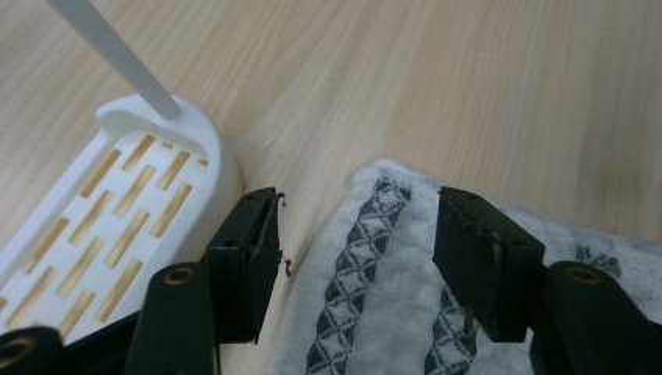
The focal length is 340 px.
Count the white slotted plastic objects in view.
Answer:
Just one.
Is the towel near (375,274) or point (320,114) the nearer one?
Answer:
The towel near (375,274)
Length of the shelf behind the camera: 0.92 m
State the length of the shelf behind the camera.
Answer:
The shelf behind the camera is 0.92 m long.
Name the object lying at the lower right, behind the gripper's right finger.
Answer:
A grey and white patterned cloth.
Next, the distance between the towel near (375,274) and point (217,116).
Answer:
0.097 m
So how far away from us is point (537,264) in this picture?
Answer:
0.065 m
Can you tell how far point (491,282) is from the camera?
Answer:
0.068 m
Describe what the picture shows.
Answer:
A black two-fingered gripper is over a light wood-grain surface, with a white slotted plastic item on the left and a grey patterned cloth on the right.
